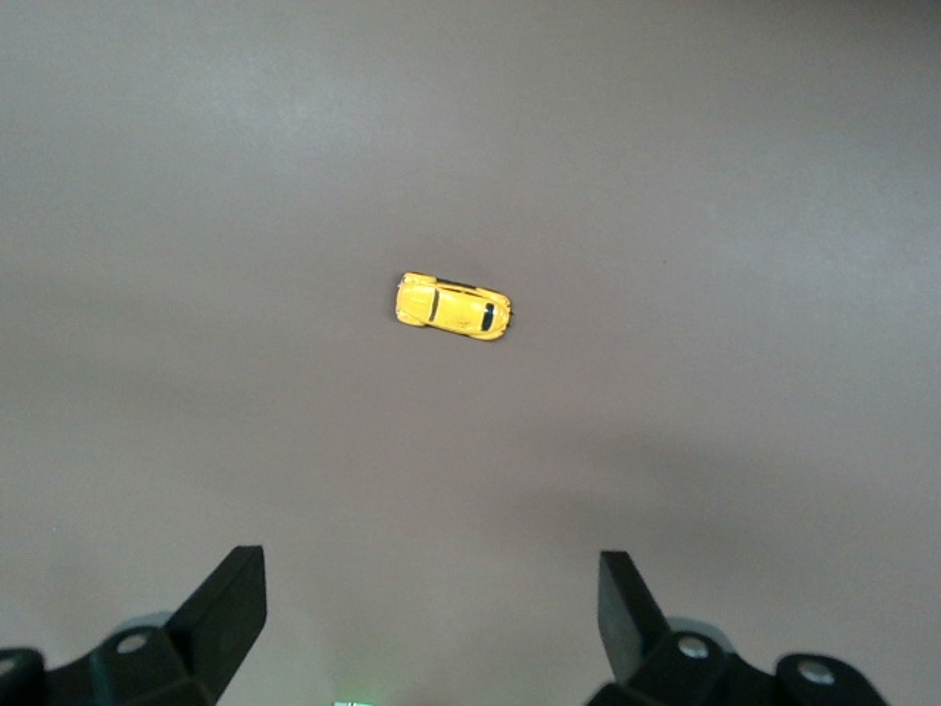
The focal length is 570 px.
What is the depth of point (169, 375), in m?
0.570
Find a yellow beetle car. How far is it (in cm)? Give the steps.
Pixel: (456, 308)
Edges: (398, 295), (509, 318)
Span in pixels = √((509 − 398)² + (318 − 295)²) = 113 px
Actual span ≈ 10.4 cm
Depth = focal length × actual span / span in pixels = 570 × 10.4 / 113 = 52.5 cm
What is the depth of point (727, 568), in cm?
58.7
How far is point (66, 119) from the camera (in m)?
0.527
